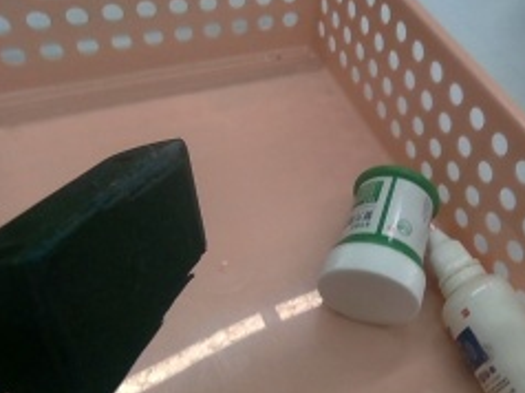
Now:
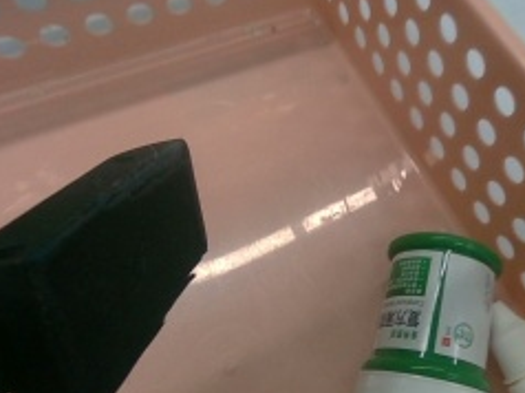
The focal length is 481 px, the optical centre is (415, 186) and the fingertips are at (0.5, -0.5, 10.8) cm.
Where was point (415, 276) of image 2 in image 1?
[372, 192]
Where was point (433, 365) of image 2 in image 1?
[380, 240]
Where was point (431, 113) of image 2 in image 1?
[391, 101]
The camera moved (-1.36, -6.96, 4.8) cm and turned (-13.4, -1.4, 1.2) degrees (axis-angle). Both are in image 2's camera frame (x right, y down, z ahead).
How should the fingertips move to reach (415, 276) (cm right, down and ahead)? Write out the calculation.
Match in image 1: (372, 192)
Lens distortion: small
With the camera's turn undone = (372, 192) rotated by (13.4, 1.4, -1.2) degrees = (382, 79)
Parallax in y = 79 - 276 = -197 px
Pixels from centre = 79 - 186 = -107 px
Depth = (focal length * move down - pixels from centre * move ahead) / parallax = (481 * (-6.96) - (-107) * 4.8) / (-197) = (-3347.76 - (-513.6)) / (-197) = -2834.16 / (-197) = 14.4 cm
Right of the camera = (x - centre x) * depth / focal length = (415 - 415) * 14.4 / 481 = 0.0 cm
Down from the camera = (y - centre y) * depth / focal length = (276 - 186) * 14.4 / 481 = 2.7 cm
Offset = (right, down, depth) - fingertips = (0.0, 2.7, 14.4) - (0.5, -0.5, 10.8) = (-0.5, 3.2, 3.6) cm
Would the fingertips close on that exact spot? no
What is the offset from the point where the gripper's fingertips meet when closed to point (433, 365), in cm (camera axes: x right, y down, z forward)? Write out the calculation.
Match in image 1: (380, 240)
Lens distortion: small
With the camera's turn undone = (380, 240) rotated by (13.4, 1.4, -1.2) degrees = (392, 128)
Parallax in y = 128 - 365 = -237 px
Pixels from centre = 128 - 186 = -58 px
Depth = (focal length * move down - pixels from centre * move ahead) / parallax = (481 * (-6.96) - (-58) * 4.8) / (-237) = (-3347.76 - (-278.4)) / (-237) = -3069.36 / (-237) = 13.0 cm
Right of the camera = (x - centre x) * depth / focal length = (433 - 415) * 13.0 / 481 = 0.5 cm
Down from the camera = (y - centre y) * depth / focal length = (365 - 186) * 13.0 / 481 = 4.8 cm
Offset = (right, down, depth) - fingertips = (0.5, 4.8, 13.0) - (0.5, -0.5, 10.8) = (0.0, 5.3, 2.2) cm
Would the fingertips close on that exact spot? no
